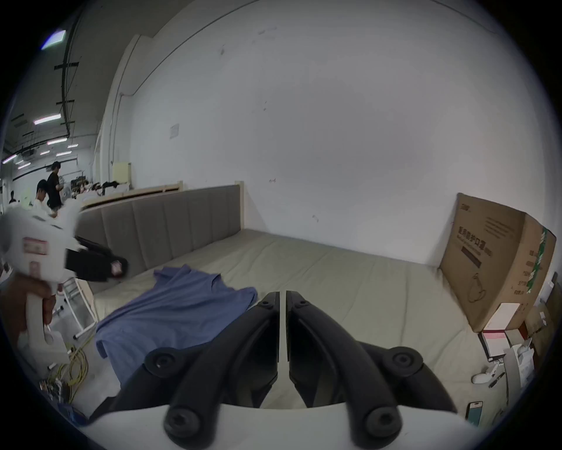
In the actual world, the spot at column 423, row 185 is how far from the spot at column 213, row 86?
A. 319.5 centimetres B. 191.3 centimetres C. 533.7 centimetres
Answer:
B
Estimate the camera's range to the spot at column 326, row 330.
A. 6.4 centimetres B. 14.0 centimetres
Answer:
A
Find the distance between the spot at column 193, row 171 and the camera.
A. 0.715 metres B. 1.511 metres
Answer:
B
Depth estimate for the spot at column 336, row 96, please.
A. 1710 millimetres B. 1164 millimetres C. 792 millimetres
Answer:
C
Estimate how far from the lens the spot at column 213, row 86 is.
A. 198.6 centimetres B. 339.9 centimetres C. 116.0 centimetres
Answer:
C
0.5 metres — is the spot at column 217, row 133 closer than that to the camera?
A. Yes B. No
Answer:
B
